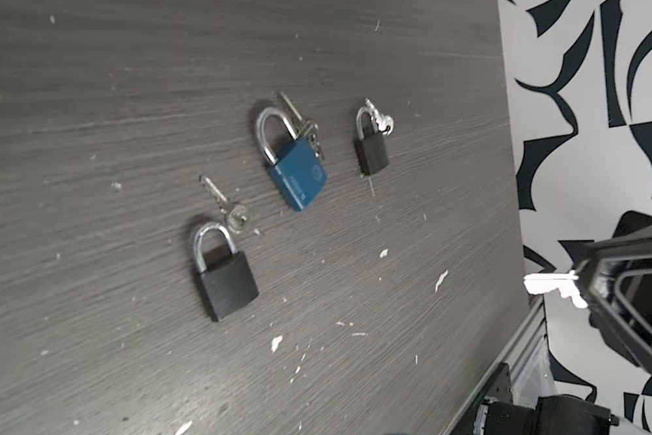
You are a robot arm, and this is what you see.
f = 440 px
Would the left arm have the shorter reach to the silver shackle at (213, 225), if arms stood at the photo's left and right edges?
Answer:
yes
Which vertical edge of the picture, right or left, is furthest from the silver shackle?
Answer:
right
